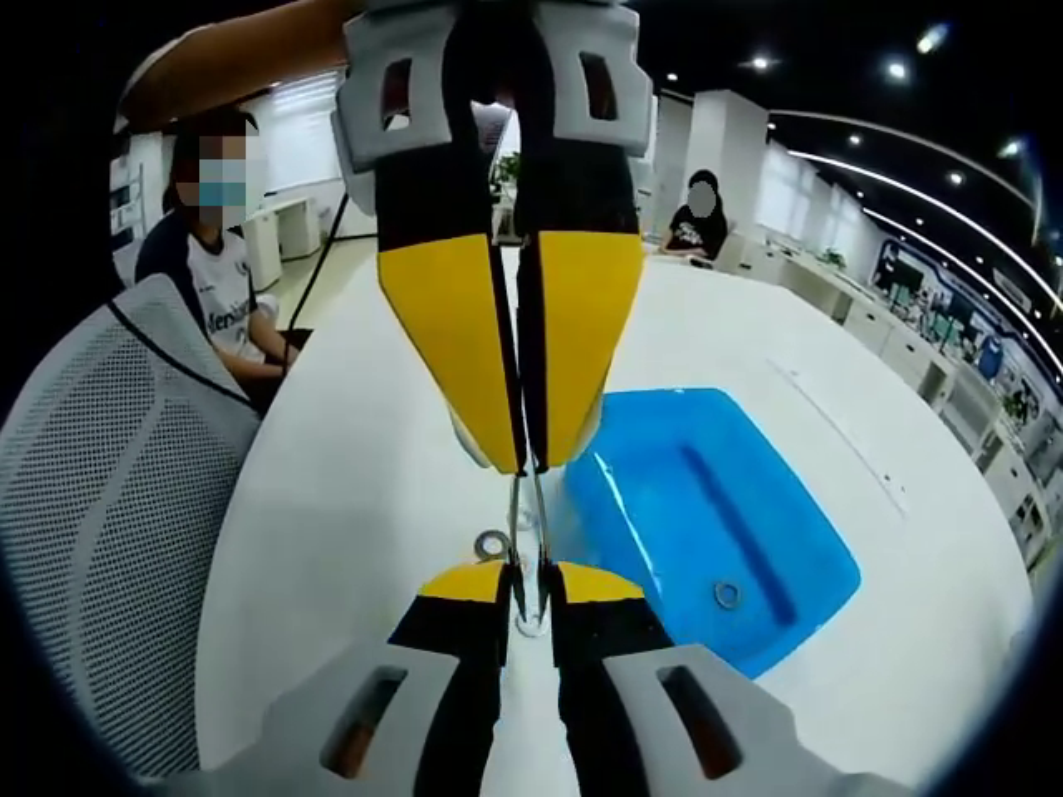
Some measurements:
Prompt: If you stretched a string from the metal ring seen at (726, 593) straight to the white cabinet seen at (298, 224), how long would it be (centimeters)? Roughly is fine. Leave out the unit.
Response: 436

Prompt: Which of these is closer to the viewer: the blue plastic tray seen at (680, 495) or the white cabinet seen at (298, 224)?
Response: blue plastic tray

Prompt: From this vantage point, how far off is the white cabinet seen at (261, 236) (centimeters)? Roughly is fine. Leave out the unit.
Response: 214

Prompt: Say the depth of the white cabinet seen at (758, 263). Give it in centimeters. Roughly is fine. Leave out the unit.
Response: 258

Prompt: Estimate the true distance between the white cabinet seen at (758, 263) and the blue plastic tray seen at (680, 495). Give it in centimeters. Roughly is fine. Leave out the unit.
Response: 337

